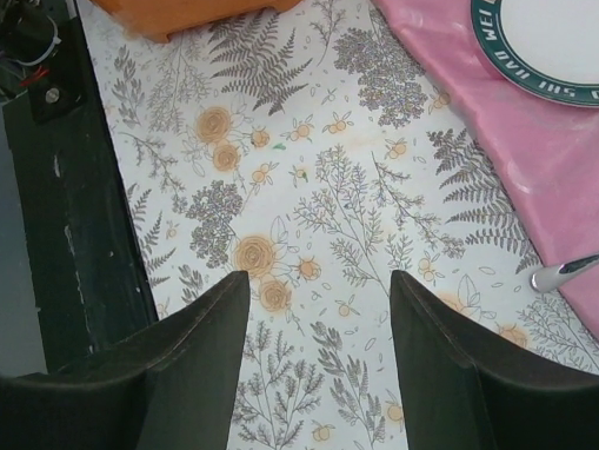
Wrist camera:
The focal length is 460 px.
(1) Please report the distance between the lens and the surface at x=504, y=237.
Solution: 362 millimetres
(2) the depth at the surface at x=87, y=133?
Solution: 526 millimetres
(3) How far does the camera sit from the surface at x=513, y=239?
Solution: 360 millimetres
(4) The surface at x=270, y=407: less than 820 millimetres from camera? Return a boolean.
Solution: True
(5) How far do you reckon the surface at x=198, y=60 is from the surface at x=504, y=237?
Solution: 358 millimetres
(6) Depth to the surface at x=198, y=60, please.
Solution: 501 millimetres
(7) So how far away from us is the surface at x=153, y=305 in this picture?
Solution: 448 millimetres
